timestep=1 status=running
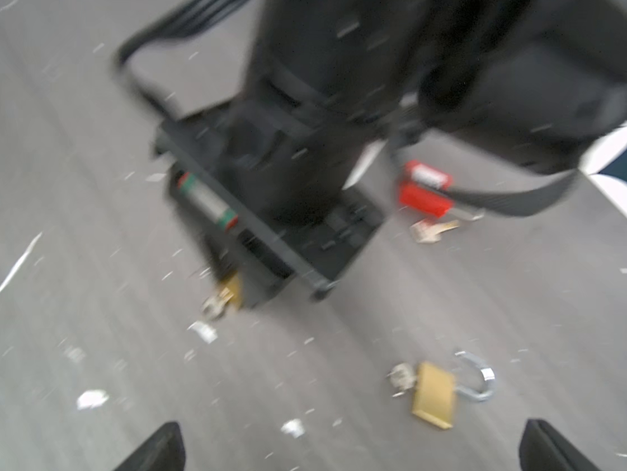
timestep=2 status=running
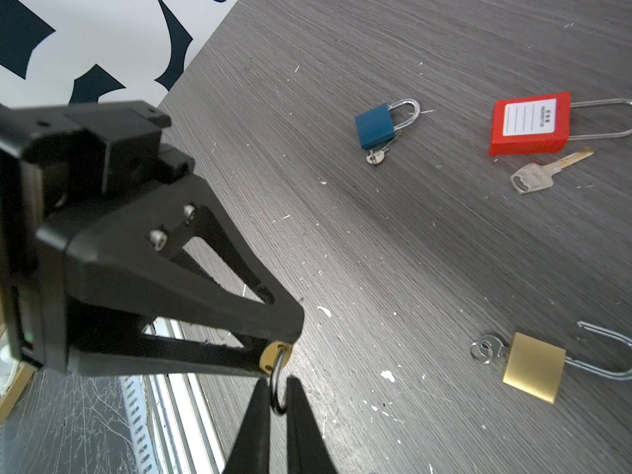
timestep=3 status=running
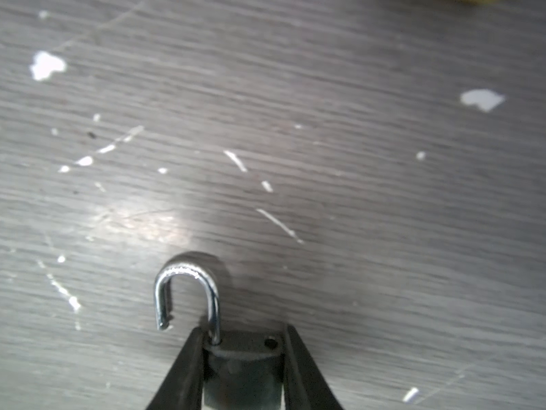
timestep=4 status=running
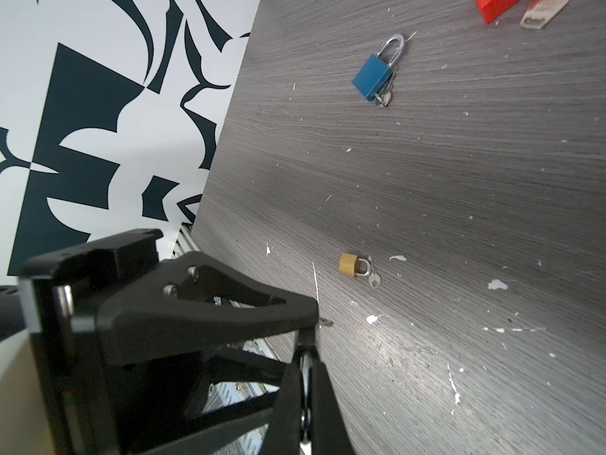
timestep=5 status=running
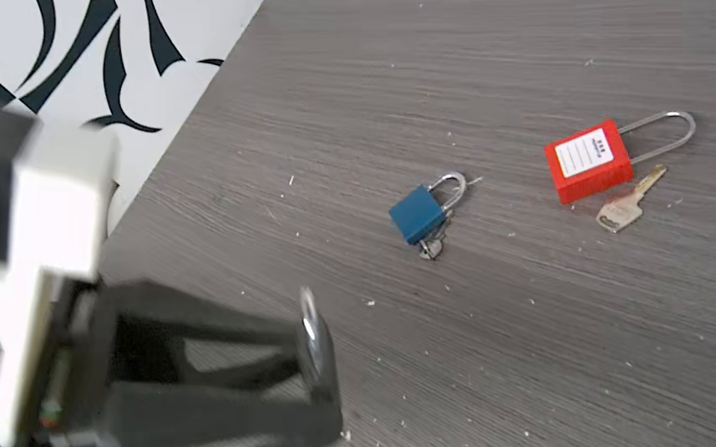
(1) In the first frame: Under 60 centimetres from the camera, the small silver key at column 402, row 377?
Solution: Yes
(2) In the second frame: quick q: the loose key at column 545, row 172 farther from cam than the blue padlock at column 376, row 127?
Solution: No
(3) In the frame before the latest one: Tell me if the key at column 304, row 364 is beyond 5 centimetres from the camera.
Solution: Yes
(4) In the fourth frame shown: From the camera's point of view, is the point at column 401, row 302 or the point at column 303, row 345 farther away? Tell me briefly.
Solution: The more distant is the point at column 401, row 302.
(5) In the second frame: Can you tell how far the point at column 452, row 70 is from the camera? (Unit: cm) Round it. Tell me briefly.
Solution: Approximately 29 centimetres.
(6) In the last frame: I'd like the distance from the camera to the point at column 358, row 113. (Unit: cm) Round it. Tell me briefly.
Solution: Maybe 58 centimetres.
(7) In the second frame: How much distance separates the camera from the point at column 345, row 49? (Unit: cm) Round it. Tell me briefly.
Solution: 35 centimetres.
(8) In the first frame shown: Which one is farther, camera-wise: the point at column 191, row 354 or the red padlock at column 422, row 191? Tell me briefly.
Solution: The red padlock at column 422, row 191 is further away.
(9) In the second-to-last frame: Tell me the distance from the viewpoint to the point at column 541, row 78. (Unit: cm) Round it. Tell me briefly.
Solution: Depth: 18 centimetres.
